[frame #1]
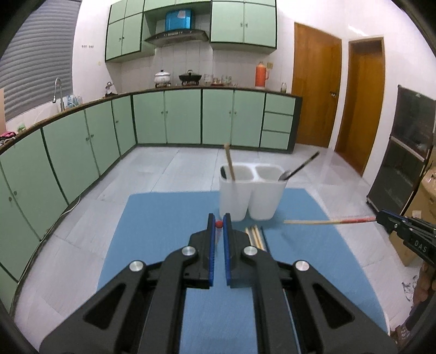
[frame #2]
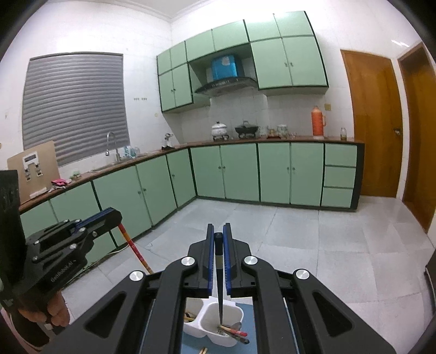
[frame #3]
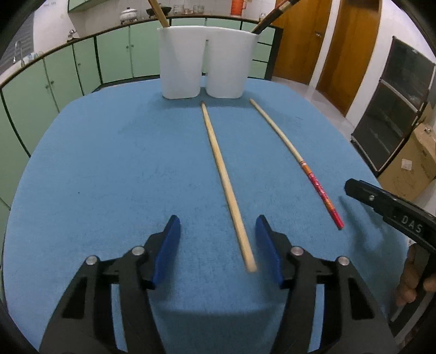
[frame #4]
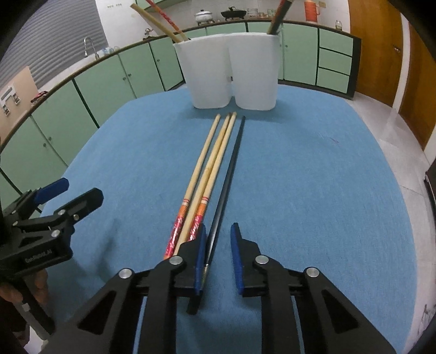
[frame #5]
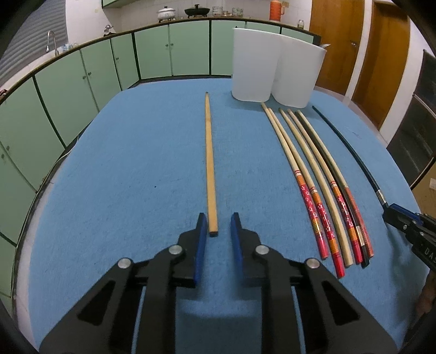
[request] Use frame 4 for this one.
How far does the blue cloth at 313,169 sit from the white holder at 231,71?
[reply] approximately 0.6 ft
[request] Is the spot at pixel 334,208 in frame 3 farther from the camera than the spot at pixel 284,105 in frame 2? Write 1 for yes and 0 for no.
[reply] 0
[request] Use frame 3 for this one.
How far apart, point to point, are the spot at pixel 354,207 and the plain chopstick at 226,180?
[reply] approximately 0.5 ft
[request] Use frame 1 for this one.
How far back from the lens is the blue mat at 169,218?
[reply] approximately 1.3 ft
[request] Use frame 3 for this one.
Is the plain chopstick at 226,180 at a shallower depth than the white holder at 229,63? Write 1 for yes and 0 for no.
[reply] 1
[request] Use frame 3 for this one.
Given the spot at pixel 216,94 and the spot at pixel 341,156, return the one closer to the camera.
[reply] the spot at pixel 341,156
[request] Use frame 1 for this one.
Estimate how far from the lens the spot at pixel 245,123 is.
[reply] approximately 6.3 ft
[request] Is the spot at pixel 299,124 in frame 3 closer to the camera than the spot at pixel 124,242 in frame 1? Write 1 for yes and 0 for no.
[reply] 1
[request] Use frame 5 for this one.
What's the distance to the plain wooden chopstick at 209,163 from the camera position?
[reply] approximately 0.5 ft
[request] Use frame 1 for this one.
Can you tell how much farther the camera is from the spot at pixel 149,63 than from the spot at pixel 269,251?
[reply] approximately 5.4 ft
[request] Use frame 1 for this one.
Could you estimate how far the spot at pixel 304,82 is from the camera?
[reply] approximately 6.5 ft
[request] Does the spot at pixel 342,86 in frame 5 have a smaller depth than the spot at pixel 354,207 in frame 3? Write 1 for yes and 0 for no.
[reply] 0
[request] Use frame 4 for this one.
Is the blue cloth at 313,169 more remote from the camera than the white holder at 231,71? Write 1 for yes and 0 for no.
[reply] 0
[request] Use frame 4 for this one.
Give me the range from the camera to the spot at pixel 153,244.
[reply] approximately 0.4 ft
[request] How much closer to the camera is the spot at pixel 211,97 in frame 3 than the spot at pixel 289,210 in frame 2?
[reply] 5.0 ft
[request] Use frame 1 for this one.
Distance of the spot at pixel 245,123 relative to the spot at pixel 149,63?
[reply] approximately 5.8 ft
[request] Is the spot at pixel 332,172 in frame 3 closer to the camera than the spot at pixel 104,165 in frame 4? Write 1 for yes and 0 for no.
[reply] 1
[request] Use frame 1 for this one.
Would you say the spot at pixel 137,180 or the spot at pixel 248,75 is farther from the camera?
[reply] the spot at pixel 248,75
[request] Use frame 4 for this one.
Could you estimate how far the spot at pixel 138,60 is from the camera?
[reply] approximately 3.9 ft
